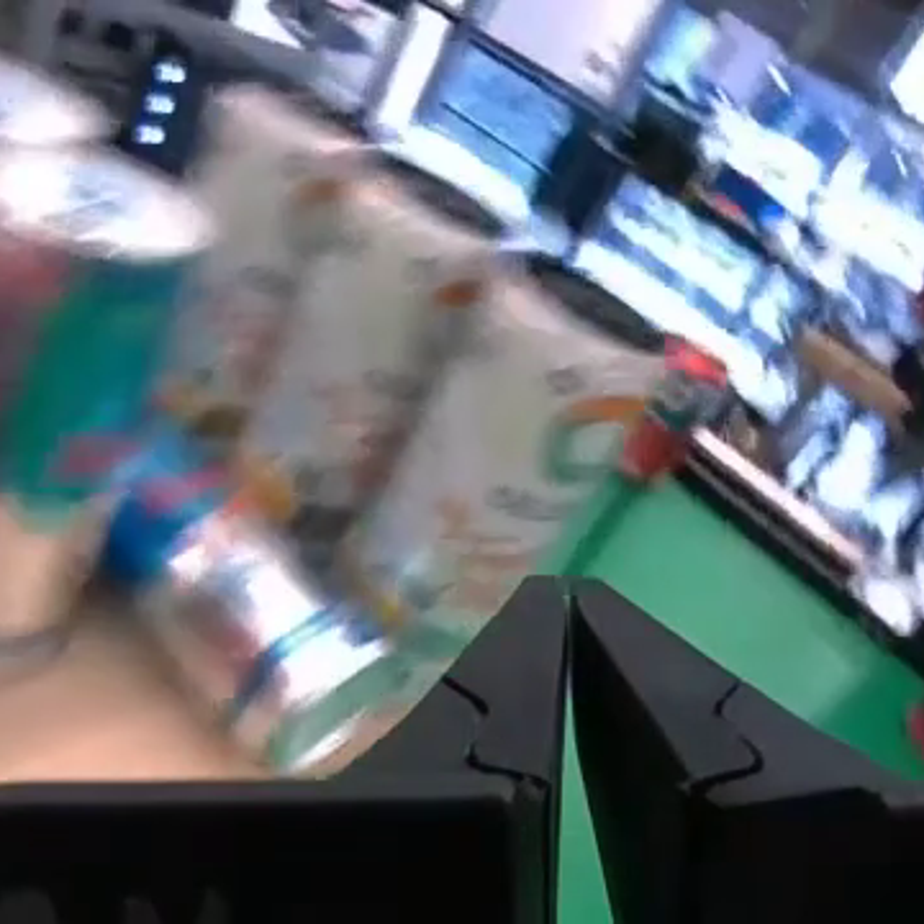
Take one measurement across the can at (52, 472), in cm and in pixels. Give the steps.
True size ≈ 13.6 cm
Endpoints: (38, 651), (80, 147)
Size in pixels = sqrt((80 - 38)^2 + (651 - 147)^2) = 506 px
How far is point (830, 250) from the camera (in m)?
3.302
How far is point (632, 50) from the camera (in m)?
3.340
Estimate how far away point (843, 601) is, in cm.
70.1
